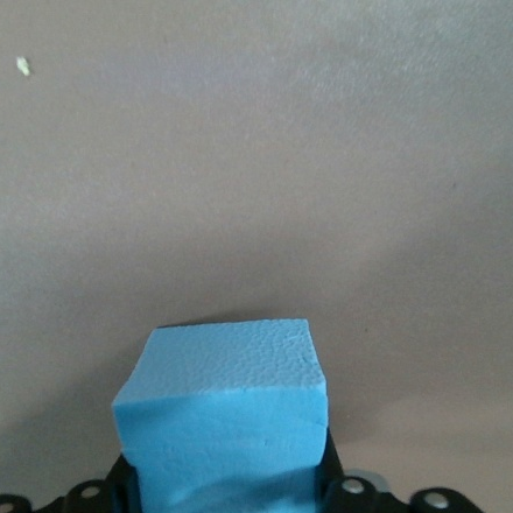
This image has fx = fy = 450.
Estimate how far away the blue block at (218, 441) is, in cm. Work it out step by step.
Real span ~ 5.7 cm
Opposite edges: (122, 446), (326, 437)
Span in the image = sqrt((326 - 122)**2 + (446 - 437)**2) = 204 px
Distance = focal length * real span / span in the image = 450 * 5.7 / 204 = 12.6 cm
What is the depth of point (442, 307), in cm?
17.3
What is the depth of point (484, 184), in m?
0.16
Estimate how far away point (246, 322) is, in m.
0.16
